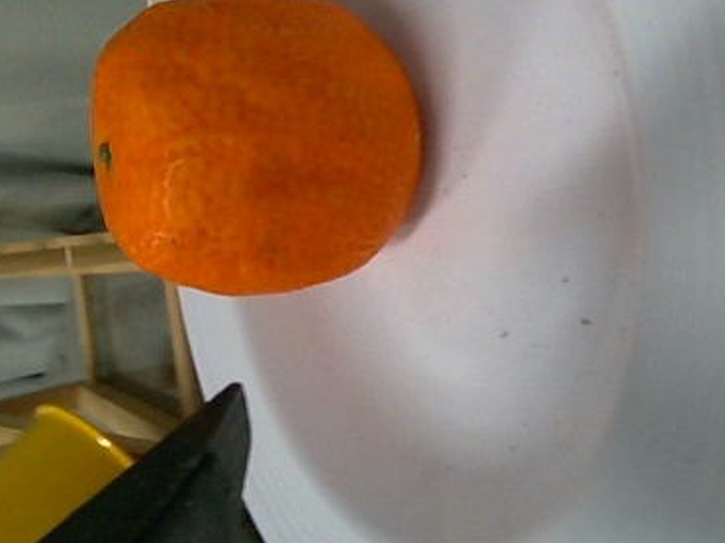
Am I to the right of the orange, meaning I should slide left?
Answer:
Yes
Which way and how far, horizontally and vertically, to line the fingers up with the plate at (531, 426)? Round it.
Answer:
1 centimetre right / 5 centimetres down
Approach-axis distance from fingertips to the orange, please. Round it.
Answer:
6 centimetres
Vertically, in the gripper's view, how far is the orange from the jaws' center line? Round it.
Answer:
1 centimetre up
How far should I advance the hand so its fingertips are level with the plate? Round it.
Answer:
5 centimetres
